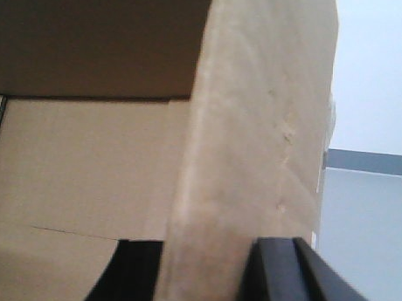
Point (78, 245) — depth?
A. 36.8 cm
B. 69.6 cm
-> A
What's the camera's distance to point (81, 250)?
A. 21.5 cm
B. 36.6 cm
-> B
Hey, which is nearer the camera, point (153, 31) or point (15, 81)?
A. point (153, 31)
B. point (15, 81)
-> A
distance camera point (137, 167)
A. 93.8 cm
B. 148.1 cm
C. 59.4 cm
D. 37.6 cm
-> D
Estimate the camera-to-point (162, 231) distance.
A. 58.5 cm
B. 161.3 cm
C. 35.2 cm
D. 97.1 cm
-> C
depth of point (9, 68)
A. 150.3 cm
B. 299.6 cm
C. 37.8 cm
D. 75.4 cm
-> C
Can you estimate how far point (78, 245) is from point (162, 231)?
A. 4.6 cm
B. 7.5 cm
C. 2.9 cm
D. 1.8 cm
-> B
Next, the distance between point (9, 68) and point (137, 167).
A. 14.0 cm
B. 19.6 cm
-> A
